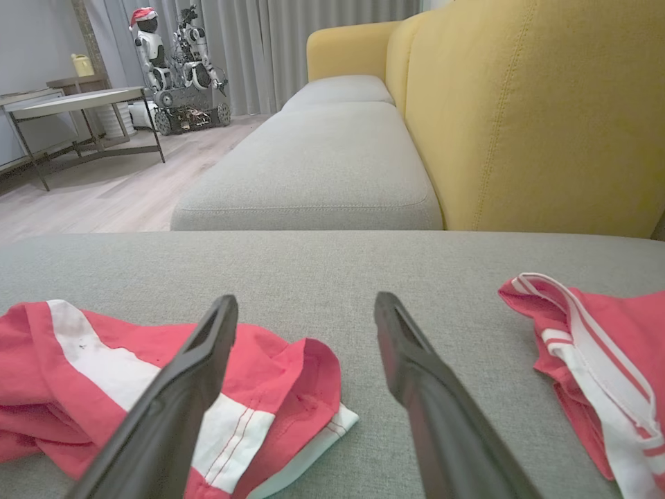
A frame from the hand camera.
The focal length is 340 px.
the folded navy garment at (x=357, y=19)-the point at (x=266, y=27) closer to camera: Not found.
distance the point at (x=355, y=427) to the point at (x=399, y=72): 178 centimeters.
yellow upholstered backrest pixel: (x=550, y=118)
